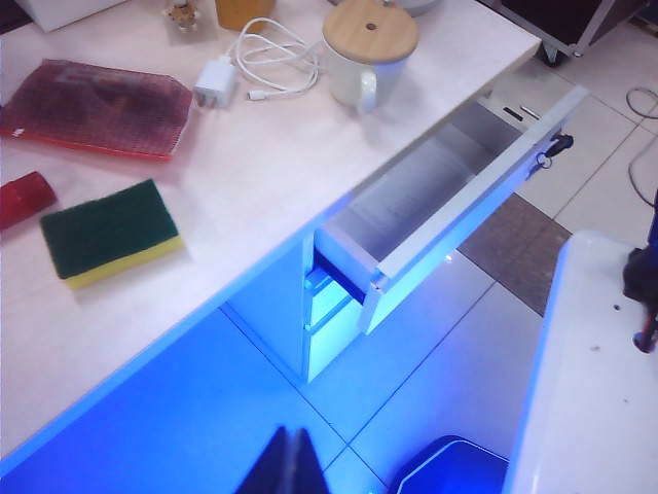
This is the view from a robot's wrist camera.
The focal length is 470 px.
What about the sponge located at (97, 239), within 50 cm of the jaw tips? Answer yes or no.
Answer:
yes
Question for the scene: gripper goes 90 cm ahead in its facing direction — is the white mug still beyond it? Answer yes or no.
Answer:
no
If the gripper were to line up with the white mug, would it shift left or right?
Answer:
right
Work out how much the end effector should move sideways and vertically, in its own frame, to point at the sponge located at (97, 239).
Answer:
left 20.2 cm, down 11.1 cm
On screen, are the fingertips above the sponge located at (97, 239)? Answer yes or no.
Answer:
no
